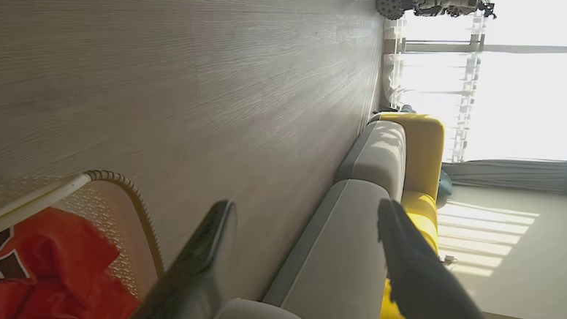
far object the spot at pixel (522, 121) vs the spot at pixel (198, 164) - the spot at pixel (522, 121)
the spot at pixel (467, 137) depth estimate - 12.3 feet
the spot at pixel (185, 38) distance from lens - 2.4 feet
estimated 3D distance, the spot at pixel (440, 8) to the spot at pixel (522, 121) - 5.1 feet
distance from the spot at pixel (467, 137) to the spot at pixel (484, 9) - 4.5 feet
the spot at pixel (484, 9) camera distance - 9.4 feet
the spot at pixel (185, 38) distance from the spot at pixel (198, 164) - 0.9 feet
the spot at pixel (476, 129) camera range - 12.1 feet
